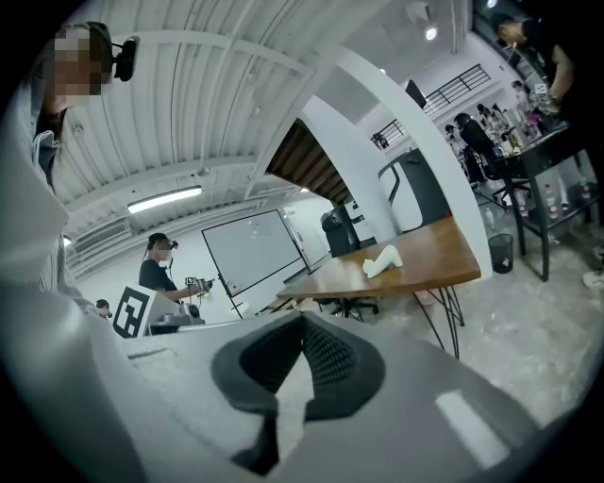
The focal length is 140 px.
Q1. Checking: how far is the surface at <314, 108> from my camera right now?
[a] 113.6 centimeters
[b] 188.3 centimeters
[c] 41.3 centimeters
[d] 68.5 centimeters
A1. [b] 188.3 centimeters

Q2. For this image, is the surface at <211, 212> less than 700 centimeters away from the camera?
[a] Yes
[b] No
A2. [a] Yes

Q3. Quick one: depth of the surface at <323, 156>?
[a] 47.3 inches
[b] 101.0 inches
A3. [b] 101.0 inches

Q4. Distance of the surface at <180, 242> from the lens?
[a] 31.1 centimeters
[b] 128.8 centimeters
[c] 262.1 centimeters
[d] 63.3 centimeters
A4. [c] 262.1 centimeters

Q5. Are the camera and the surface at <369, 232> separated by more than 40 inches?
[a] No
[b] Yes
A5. [b] Yes

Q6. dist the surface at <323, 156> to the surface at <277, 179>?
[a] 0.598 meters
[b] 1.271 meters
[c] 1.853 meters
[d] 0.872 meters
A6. [b] 1.271 meters

